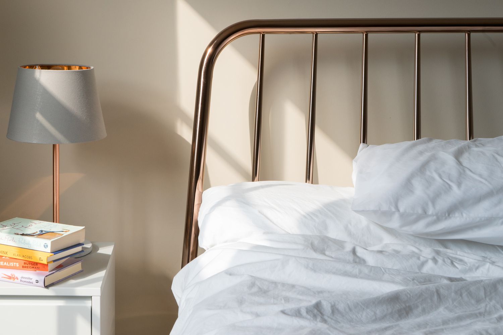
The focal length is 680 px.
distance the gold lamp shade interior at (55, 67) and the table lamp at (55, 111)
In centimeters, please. 19.8 cm
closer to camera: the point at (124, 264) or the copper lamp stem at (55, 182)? the copper lamp stem at (55, 182)
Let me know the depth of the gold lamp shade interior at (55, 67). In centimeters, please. 174.7 cm
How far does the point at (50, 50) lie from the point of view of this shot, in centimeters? 185.1 cm
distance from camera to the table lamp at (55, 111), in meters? 1.600 m
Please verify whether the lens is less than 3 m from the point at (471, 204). yes
